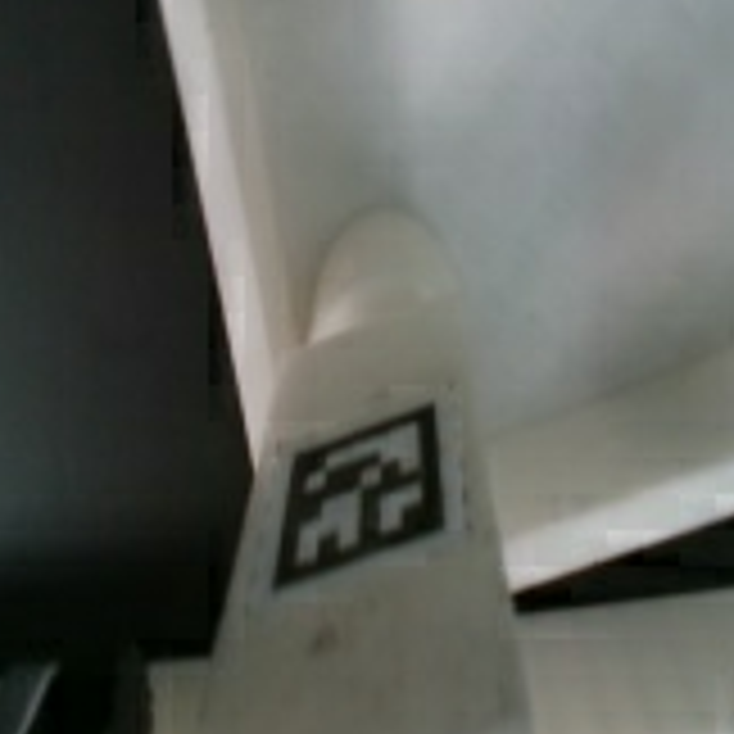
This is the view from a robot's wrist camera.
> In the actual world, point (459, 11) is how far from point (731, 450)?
7.3cm
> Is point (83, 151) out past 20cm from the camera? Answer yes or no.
no
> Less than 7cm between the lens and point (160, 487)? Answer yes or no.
no
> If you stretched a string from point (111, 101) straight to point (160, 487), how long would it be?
4.9cm
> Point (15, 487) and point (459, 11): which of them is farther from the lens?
point (15, 487)
